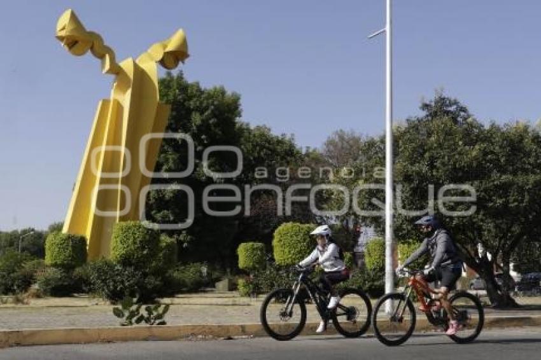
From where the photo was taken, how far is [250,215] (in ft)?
146

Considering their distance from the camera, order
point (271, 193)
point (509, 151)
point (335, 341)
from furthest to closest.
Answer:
point (271, 193) → point (509, 151) → point (335, 341)

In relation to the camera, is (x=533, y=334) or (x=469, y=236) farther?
(x=469, y=236)

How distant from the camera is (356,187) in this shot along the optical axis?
23375 millimetres

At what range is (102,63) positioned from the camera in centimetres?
2827

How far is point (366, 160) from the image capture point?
23859 mm

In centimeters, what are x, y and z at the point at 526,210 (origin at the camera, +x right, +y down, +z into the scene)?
(672, 80, 1830)

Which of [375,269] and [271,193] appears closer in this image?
[375,269]

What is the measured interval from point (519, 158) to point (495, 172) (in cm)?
98

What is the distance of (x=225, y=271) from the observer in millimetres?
39031

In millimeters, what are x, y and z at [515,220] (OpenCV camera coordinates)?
(6604, 1091, 18766)

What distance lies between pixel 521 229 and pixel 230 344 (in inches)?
496

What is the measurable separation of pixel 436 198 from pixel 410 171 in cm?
98

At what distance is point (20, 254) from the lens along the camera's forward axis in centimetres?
2592

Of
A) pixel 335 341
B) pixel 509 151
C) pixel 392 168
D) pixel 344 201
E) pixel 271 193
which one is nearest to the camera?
pixel 335 341

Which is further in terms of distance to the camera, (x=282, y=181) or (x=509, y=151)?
(x=282, y=181)

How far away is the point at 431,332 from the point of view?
1197 cm

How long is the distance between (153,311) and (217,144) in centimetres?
3017

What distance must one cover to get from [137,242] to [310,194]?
28022mm

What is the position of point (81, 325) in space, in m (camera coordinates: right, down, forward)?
(-3.37, 2.59, 12.39)

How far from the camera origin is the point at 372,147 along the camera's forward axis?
23.9 meters

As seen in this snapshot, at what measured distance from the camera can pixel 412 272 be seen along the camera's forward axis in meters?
10.1

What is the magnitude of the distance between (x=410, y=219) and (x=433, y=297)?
8817 mm
